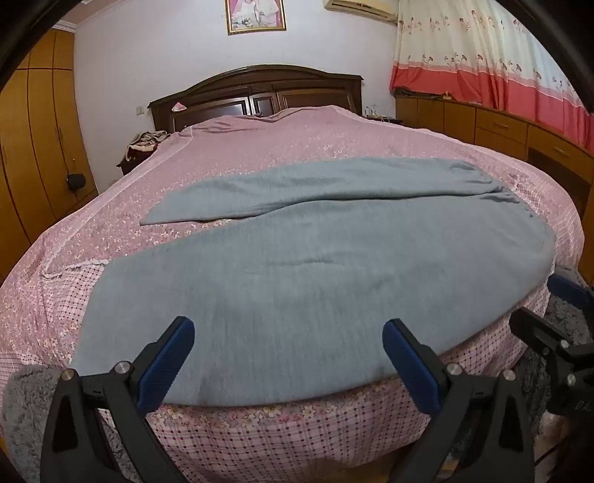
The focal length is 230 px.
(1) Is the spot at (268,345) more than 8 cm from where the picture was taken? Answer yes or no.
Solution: yes
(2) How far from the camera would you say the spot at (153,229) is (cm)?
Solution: 28.3 cm
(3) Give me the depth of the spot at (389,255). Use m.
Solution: 0.193 m
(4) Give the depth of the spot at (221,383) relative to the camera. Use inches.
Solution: 4.6 in
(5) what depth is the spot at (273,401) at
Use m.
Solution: 0.108 m
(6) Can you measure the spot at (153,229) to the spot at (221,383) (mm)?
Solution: 249 mm
